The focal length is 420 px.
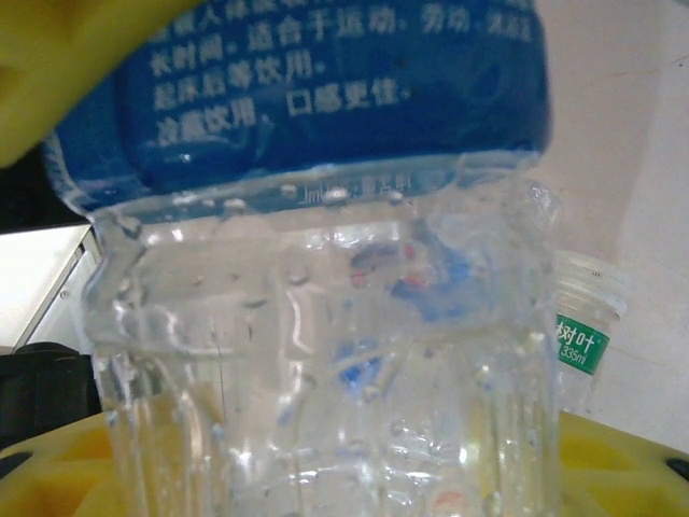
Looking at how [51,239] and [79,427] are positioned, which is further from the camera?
[51,239]

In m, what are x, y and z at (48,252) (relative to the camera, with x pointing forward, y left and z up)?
(0.559, 0.392, 0.008)

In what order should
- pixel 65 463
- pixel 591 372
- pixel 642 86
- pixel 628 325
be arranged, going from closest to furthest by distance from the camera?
1. pixel 65 463
2. pixel 591 372
3. pixel 628 325
4. pixel 642 86

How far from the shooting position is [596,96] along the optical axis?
9.53 inches

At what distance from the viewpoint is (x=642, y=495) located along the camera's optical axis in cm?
5.8

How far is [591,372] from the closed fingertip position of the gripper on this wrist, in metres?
0.14

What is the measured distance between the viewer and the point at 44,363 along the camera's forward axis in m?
0.29

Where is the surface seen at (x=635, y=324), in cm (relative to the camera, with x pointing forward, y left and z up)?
(20.5, -14.3, -3.2)

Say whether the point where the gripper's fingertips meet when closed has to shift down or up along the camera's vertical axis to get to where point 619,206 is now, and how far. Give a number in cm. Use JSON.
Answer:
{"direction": "up", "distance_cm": 6.1}

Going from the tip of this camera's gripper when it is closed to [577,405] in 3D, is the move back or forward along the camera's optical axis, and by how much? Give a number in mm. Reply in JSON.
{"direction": "forward", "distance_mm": 102}

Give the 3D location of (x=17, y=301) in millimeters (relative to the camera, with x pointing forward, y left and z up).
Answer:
(573, 444, -58)

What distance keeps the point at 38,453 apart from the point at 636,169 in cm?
26.7

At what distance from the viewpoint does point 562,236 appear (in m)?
0.23

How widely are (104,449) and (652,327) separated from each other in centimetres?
22.9

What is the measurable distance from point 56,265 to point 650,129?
664mm

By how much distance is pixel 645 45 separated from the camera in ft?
0.77

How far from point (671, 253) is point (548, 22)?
0.17 metres

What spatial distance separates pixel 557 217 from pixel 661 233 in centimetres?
4.9

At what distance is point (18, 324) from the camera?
0.59 meters

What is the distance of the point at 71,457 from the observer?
0.07 meters

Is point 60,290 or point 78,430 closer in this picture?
point 78,430

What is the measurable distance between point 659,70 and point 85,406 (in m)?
0.41

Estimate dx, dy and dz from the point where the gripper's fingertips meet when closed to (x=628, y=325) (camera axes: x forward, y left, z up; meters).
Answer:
(0.113, -0.140, 0.000)

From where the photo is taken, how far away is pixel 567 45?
0.26 meters

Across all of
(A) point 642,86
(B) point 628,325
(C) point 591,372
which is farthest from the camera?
(A) point 642,86

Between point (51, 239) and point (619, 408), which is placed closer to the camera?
point (619, 408)

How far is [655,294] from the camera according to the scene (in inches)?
8.02
